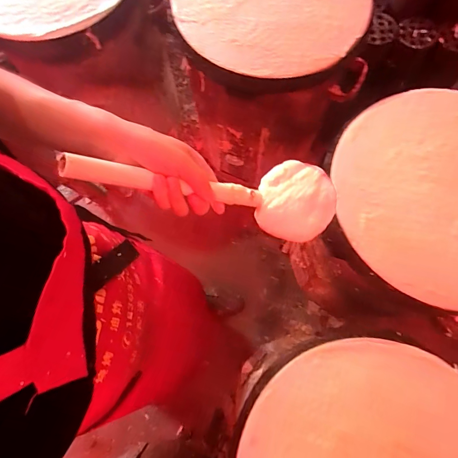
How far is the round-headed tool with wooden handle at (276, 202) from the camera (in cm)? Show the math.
Edge pixels: (63, 152), (327, 227)
Real span ~ 30.3 cm
Span in pixels = sqrt((327 - 63)**2 + (227 - 152)**2) = 274 px
Focal length ~ 340 px
Depth = focal length * real span / span in pixels = 340 * 30.3 / 274 = 37.6 cm
